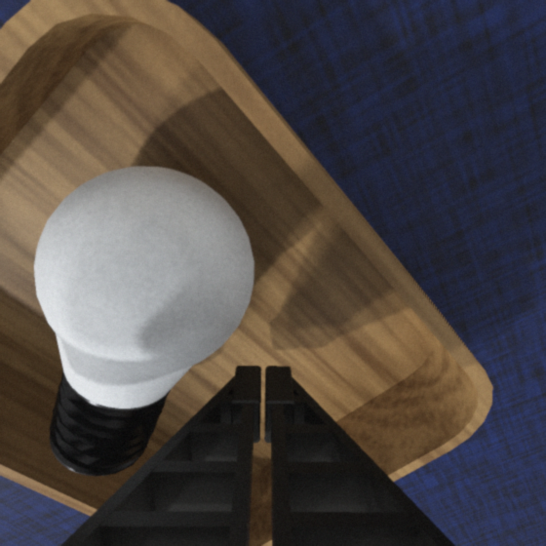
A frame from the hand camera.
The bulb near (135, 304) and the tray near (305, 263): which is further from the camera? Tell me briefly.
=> My answer is the tray.
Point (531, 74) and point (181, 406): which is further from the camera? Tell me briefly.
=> My answer is point (181, 406).
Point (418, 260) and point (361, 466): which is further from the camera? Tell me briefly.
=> My answer is point (418, 260).
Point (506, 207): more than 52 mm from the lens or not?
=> Yes
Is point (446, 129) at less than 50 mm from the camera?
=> No
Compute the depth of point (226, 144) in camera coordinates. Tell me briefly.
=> The depth is 94 mm.
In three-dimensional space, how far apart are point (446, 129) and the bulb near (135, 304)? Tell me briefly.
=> Somewhere around 85 mm.
